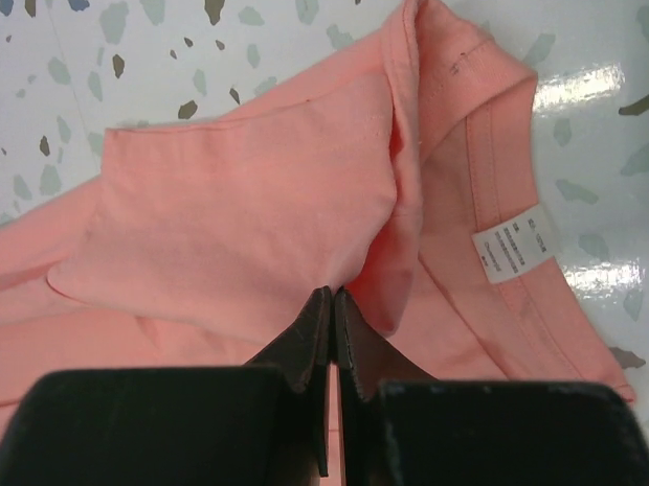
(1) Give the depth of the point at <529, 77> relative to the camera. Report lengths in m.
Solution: Roughly 0.168 metres
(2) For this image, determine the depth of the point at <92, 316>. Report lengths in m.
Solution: Roughly 0.284 metres
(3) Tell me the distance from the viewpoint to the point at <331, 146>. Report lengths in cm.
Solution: Roughly 19.2 centimetres
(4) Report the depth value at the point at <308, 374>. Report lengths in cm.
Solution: Roughly 7.4 centimetres
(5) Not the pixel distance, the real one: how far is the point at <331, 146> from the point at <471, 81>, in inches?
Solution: Roughly 2.6 inches
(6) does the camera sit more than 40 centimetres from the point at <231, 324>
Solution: Nope
